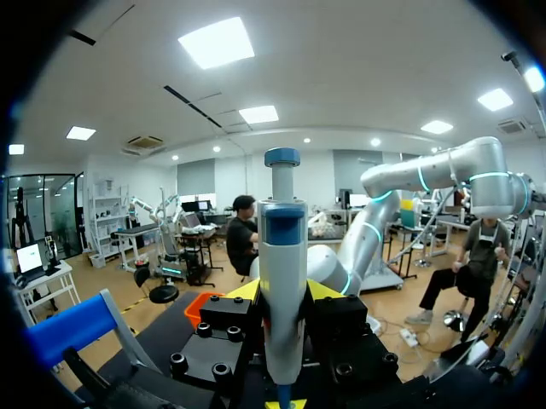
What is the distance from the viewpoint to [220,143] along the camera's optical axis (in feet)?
13.097

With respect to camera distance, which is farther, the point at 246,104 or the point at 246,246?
the point at 246,104

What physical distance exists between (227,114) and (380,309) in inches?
140.03

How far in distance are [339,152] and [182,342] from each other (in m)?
5.570

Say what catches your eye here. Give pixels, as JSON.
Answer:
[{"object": "pipette", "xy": [283, 282]}]

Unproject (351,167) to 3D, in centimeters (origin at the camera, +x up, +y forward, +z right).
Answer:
(139.2, 508.4, 211.3)

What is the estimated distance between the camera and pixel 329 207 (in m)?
5.246

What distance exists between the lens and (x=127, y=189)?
3497 millimetres

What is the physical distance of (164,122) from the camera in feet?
7.813

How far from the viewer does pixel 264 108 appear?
2.553 metres

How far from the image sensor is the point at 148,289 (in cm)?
186.5

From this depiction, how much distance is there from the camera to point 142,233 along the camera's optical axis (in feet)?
7.949

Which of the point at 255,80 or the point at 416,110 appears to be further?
the point at 416,110

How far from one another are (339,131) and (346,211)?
2160 mm

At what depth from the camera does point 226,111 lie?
2547 mm

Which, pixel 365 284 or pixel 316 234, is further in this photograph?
pixel 365 284

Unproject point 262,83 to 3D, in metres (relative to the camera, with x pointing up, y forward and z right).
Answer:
(1.664, 1.867, -0.250)

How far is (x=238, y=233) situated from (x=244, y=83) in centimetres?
184.6
